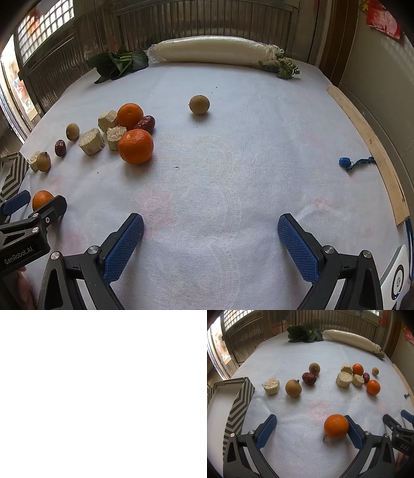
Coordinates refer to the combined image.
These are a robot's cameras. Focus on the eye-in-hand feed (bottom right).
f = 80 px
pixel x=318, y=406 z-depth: 122 mm
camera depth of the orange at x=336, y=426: 78 mm
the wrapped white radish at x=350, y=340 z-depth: 267 mm
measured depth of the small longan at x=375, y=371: 164 mm
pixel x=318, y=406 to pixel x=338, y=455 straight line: 82 mm
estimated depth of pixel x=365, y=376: 149 mm
